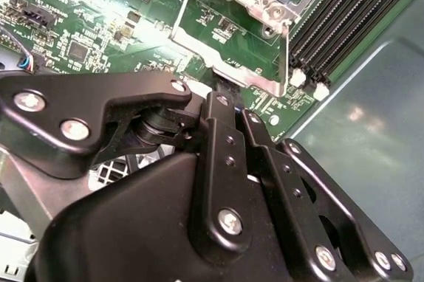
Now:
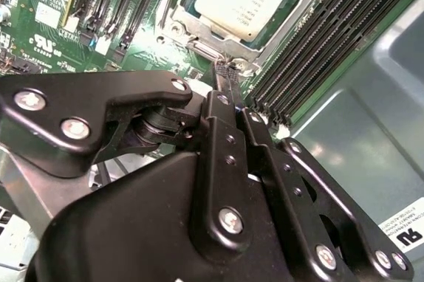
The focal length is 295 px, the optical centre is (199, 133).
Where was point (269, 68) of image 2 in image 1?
[311, 15]
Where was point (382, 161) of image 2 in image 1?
out of view
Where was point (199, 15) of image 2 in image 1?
out of view
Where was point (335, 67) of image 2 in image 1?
[382, 16]
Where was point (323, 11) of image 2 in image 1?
out of view
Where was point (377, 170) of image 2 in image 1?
out of view
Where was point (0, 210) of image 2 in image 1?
hidden
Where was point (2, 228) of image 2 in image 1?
hidden
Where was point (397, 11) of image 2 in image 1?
out of view
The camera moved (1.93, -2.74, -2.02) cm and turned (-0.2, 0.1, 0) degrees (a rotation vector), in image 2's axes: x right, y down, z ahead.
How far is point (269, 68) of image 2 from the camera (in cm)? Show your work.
Match in image 1: (311, 15)
Lens distortion: small
Corrected for the turn = (311, 15) rotated by (0.2, -0.1, 0) degrees = (311, 14)
Disparity in y = 14 - 68 = -54 px
Pixels from centre = 14 - 133 = -119 px
Depth = (focal length * move down - pixels from centre * move ahead) / disparity = (295 * (-2.74) - (-119) * (-2.02)) / (-54) = (-808.3 - 240.38) / (-54) = -1048.68 / (-54) = 19.4 cm
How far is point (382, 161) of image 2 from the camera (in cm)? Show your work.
Match in image 1: out of view, so can't triangulate
Estimated depth ~ 15.0 cm
